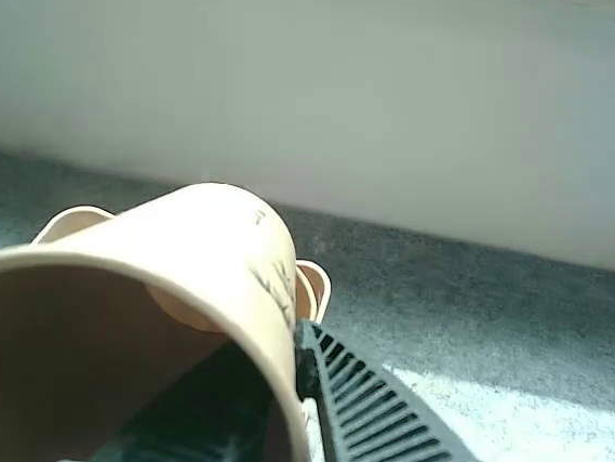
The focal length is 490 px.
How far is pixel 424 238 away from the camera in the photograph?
480mm

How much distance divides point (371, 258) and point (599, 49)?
24.2 cm

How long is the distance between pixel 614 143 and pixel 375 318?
233 millimetres

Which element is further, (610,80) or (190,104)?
(190,104)

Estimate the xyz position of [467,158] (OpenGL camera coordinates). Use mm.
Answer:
(136, 62, -410)

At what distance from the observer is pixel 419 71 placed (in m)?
0.362

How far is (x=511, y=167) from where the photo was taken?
40.7 centimetres

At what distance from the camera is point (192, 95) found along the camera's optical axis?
42.3cm

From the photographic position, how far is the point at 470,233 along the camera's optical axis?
47.3 cm

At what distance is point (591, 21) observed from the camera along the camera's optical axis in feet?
1.006

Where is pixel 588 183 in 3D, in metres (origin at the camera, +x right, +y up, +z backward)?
(0.236, 0.040, -0.402)

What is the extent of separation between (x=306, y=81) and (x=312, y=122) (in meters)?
0.039

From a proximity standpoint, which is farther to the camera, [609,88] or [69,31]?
[69,31]

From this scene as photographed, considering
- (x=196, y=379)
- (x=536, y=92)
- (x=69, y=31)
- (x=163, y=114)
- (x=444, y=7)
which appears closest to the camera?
(x=196, y=379)

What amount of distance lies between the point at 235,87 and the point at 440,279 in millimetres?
249

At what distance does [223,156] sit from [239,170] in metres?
0.021

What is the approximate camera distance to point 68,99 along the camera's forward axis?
0.456 metres

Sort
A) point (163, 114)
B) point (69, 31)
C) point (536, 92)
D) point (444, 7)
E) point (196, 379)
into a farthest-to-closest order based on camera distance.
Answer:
1. point (163, 114)
2. point (69, 31)
3. point (536, 92)
4. point (444, 7)
5. point (196, 379)

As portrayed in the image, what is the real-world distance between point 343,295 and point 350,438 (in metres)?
0.343

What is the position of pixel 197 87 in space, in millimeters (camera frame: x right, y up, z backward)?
(-93, 121, -416)

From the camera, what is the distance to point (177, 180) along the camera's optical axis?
503 millimetres

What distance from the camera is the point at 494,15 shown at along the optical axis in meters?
0.318
